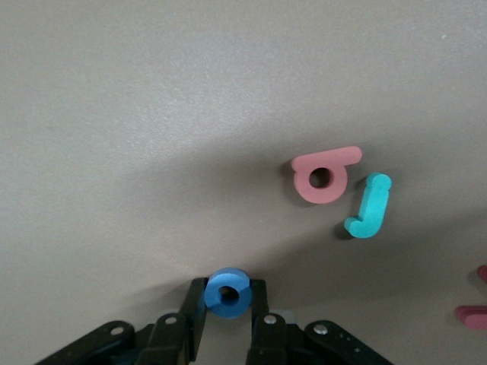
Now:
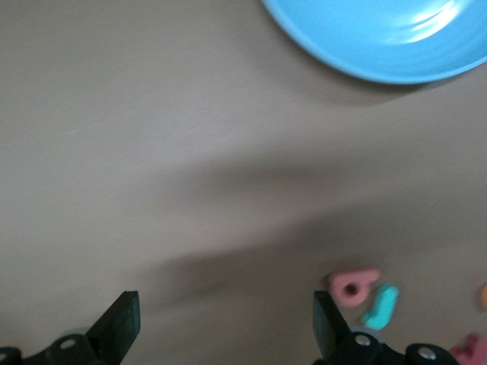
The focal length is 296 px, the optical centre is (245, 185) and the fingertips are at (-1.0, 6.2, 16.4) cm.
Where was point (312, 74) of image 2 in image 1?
out of view
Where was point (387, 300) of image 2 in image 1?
[376, 194]
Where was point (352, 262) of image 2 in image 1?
[324, 138]
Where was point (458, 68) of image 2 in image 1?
out of view
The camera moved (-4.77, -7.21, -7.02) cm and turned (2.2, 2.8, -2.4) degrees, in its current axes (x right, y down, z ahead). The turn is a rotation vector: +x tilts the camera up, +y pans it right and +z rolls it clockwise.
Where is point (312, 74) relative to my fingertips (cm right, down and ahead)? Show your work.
Match in image 1: out of view, so can't triangulate
Depth by eye ≈ 20.3 cm
Right of the camera = (x − centre x) × depth ÷ focal length = (312 − 245) × 20.3 ÷ 296 = 4.6 cm
Down from the camera = (y − centre y) × depth ÷ focal length = (74 − 185) × 20.3 ÷ 296 = -7.6 cm
From the fingertips = (right, down, depth) − fingertips = (4.6, -7.6, 20.3) − (-1.0, 6.2, 16.4) = (5.6, -13.8, 3.9) cm
Between the fingers? no
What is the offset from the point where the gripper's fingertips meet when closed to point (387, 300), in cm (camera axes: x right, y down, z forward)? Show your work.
Match in image 1: (376, 194)
Lens distortion: small
Without the rotation = (376, 194) rotated by (-2.2, -2.8, 2.4) degrees = (359, 210)
Shift in y = 210 − 300 = -90 px
Pixels from centre = 210 − 185 = 25 px
Depth = (focal length × move down − pixels from centre × move ahead) ÷ shift = (296 × (-7.21) − 25 × (-7.02)) ÷ (-90) = (-2134.16 − (-175.5)) ÷ (-90) = -1958.66 ÷ (-90) = 21.8 cm
Right of the camera = (x − centre x) × depth ÷ focal length = (387 − 245) × 21.8 ÷ 296 = 10.5 cm
Down from the camera = (y − centre y) × depth ÷ focal length = (300 − 185) × 21.8 ÷ 296 = 8.5 cm
From the fingertips = (right, down, depth) − fingertips = (10.5, 8.5, 21.8) − (-1.0, 6.2, 16.4) = (11.5, 2.3, 5.4) cm
Between the fingers? no
